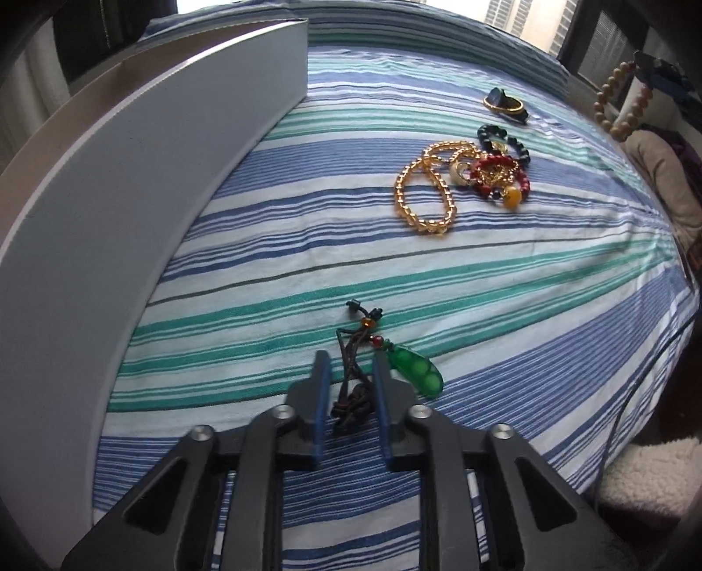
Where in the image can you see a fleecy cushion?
(649,479)

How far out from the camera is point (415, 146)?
214 millimetres

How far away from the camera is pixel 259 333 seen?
13.0 centimetres

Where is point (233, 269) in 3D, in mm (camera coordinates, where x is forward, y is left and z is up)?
(145, 66, 12)

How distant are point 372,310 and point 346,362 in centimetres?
3.1

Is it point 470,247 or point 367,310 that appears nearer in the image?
point 367,310

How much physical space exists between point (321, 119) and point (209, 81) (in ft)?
0.44

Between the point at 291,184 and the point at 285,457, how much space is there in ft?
0.55

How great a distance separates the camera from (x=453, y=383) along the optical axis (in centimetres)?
12.6

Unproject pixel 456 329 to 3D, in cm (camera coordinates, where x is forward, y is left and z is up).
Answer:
(13.9, -5.9, -2.1)

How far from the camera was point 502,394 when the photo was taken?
124 mm

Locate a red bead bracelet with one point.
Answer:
[498, 176]

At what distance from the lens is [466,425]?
0.12m

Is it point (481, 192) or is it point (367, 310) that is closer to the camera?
point (367, 310)

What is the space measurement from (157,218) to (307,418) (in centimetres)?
13.3

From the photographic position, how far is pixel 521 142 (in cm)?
25.7

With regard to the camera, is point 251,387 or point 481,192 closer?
point 251,387

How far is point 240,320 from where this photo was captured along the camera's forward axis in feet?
0.43

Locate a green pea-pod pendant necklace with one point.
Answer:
(414, 371)

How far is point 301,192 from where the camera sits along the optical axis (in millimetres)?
175

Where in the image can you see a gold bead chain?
(423, 191)
